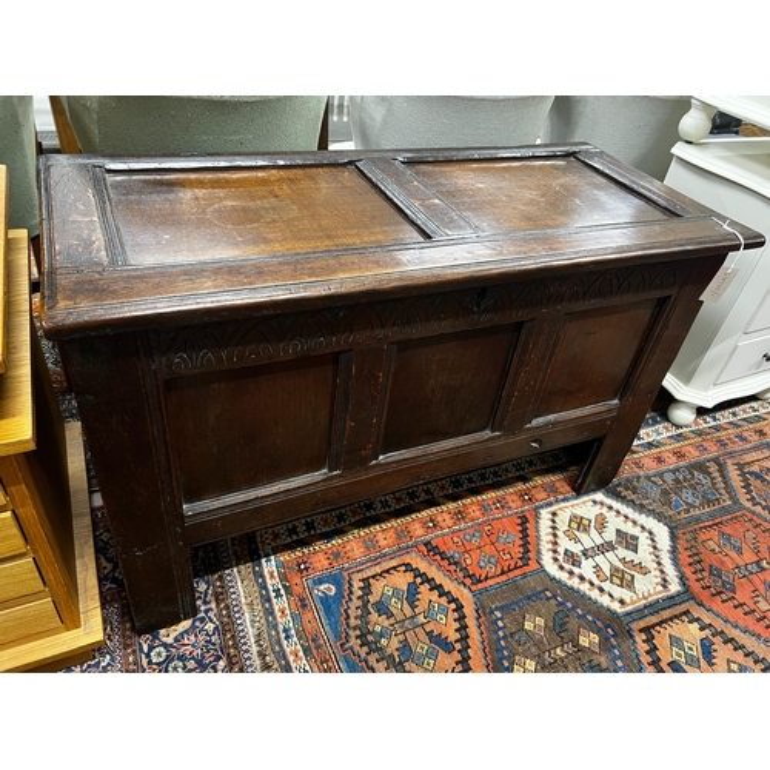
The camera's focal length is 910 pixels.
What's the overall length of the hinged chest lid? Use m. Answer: 1.15
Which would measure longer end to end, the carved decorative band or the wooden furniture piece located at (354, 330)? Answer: wooden furniture piece
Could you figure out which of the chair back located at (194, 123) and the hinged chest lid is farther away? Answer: chair back
